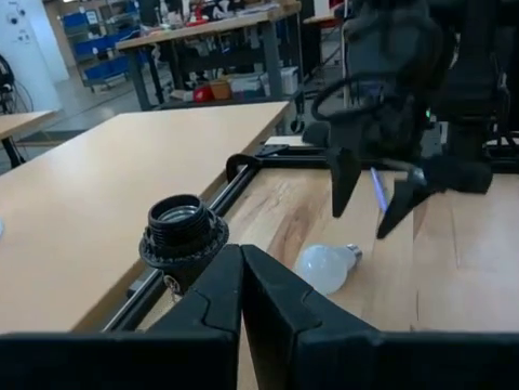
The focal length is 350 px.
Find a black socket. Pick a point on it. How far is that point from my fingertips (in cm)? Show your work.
Where the fingertips would meet: pixel (241, 259), depth ≈ 11.0 cm
Black socket: pixel (187, 232), depth ≈ 18.9 cm
Forward = object depth - fingertip depth = 18.9 - 11.0 = 7.9 cm
Right of the fingertips ≈ -2.1 cm
Down from the fingertips ≈ -0.1 cm
Straight-line distance = sqrt(forward^2 + right^2 + down^2) = sqrt(7.9^2 + (-2.1)^2 + (-0.1)^2) = 8.2 cm
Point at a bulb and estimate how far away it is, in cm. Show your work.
Pixel: (327, 261)
Edge pixels: (307, 247), (346, 275)
Apparent size = sqrt((346 - 307)^2 + (275 - 247)^2) = 48 px
Real size ≈ 5.5 cm
Depth = focal length * real size / apparent size = 350 * 5.5 / 48 = 40.1 cm
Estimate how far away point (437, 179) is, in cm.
30.8
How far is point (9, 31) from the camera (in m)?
4.123
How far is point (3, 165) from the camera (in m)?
3.043
